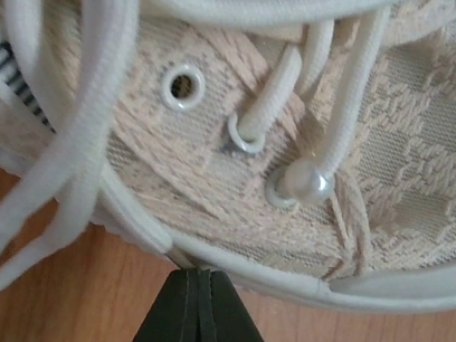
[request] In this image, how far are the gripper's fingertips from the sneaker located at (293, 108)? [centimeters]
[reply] 4.6cm.
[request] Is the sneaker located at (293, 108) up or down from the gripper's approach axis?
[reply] Up.
